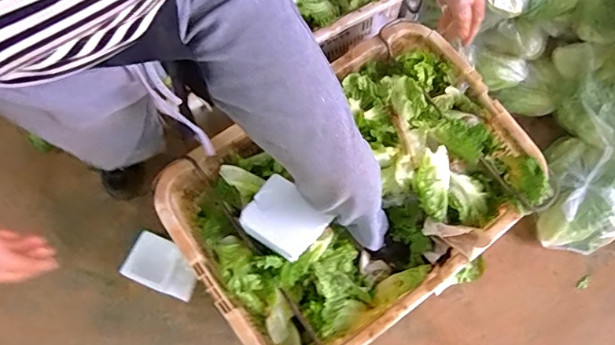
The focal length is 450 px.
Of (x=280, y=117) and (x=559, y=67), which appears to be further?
(x=559, y=67)

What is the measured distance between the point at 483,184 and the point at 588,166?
38.8 centimetres

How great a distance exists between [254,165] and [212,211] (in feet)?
0.441

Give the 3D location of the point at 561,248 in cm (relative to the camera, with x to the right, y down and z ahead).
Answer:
(66.3, 19.8, 111.3)

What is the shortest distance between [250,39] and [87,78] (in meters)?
0.156

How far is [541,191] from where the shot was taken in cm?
82.4

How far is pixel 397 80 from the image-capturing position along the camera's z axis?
941 mm

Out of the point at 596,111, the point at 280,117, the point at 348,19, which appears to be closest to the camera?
the point at 280,117

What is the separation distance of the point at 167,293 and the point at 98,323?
0.189 metres

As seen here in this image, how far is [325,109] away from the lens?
52.2 centimetres

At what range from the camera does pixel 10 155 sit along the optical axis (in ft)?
4.180

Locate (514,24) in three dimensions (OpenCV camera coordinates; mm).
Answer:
(546, -389, 1136)

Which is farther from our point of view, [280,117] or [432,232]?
[432,232]

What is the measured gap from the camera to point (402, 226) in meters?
0.878

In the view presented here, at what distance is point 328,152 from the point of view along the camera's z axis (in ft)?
1.737

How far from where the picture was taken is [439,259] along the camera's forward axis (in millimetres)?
862

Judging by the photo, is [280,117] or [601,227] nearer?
[280,117]

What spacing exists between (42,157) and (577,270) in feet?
4.774

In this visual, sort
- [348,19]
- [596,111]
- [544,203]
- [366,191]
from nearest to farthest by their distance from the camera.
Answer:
1. [366,191]
2. [544,203]
3. [348,19]
4. [596,111]

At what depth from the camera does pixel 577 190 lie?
1057mm

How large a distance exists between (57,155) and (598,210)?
1.422m

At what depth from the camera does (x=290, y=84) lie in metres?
0.500

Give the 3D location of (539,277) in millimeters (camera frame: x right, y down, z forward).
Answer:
(604, 271, 1117)
